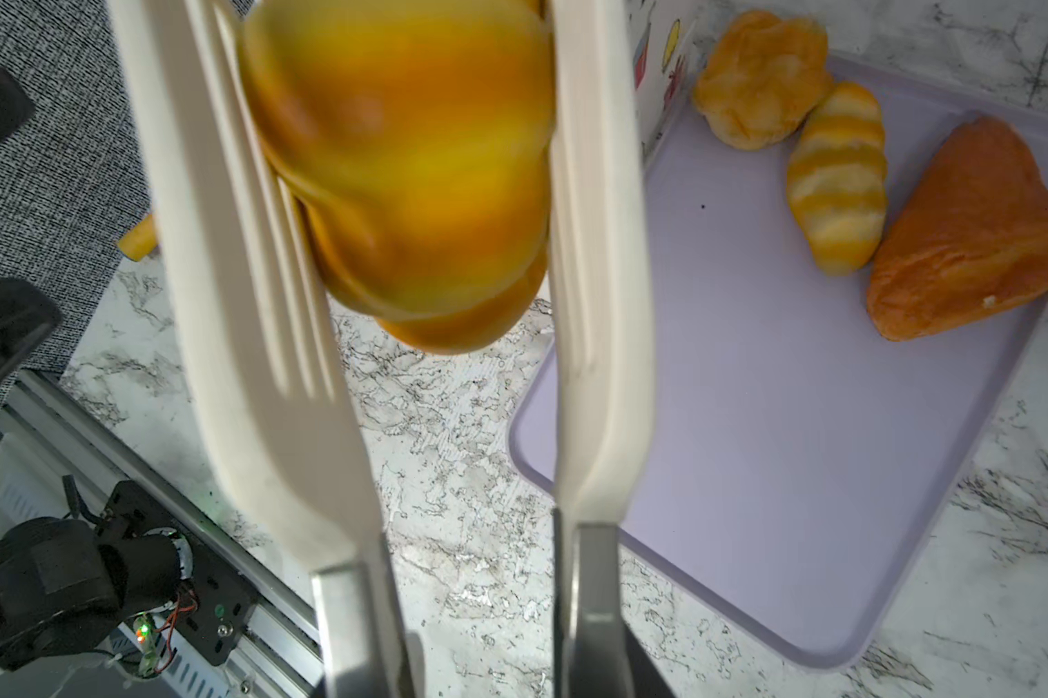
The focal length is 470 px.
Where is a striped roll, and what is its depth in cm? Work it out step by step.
Location: (836, 178)
Opposite edges: (836, 83), (836, 274)
Size in the image = 274 - 83 = 191 px
True size: about 12.8 cm
Depth = focal length * true size / size in the image = 470 * 12.8 / 191 = 31.5 cm
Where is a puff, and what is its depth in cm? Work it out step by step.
Location: (760, 78)
Opposite edges: (715, 47), (812, 109)
Size in the image = sqrt((812 - 715)^2 + (109 - 47)^2) = 115 px
True size: about 8.0 cm
Depth = focal length * true size / size in the image = 470 * 8.0 / 115 = 32.7 cm
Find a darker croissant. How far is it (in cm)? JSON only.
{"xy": [969, 231], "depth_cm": 28.0}
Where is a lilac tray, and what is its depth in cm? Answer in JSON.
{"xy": [750, 433], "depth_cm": 33.3}
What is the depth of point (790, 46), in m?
0.32
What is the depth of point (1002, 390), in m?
0.29
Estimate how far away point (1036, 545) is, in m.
0.29
